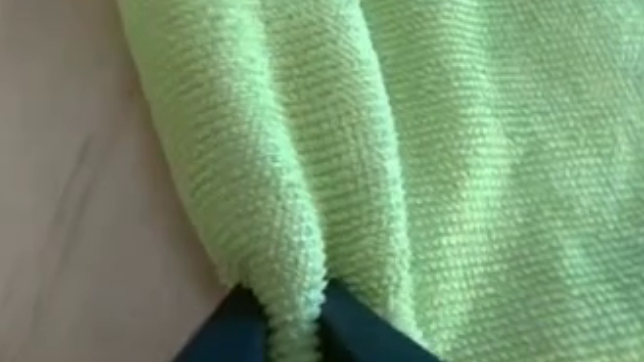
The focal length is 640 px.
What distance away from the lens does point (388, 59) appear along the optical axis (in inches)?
4.97

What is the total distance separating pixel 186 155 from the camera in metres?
0.10

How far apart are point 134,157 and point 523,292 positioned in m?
0.07

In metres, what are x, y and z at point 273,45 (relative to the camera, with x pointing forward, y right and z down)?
(0.111, -0.009, -0.023)

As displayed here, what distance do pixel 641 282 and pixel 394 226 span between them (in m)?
0.05

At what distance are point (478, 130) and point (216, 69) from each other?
0.170ft

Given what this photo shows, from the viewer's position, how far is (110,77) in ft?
0.35

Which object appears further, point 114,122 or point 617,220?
point 617,220

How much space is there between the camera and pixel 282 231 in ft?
0.32

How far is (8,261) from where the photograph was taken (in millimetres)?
90

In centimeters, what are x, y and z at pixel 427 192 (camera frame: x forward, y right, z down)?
(11.8, 1.8, 0.2)

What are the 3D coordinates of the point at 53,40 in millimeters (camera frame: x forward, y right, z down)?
(104, -46, -24)

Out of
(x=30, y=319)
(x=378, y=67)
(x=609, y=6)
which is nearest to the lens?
(x=30, y=319)

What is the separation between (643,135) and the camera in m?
0.14

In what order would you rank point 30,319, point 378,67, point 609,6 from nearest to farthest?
point 30,319
point 378,67
point 609,6

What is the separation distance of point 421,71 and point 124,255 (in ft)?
0.22

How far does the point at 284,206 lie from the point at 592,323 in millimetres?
58

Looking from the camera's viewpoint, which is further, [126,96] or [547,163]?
[547,163]

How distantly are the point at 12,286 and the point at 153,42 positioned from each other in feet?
0.15

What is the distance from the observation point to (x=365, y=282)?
103 mm

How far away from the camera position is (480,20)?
0.447 feet

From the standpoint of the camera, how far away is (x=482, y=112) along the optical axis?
0.419 feet
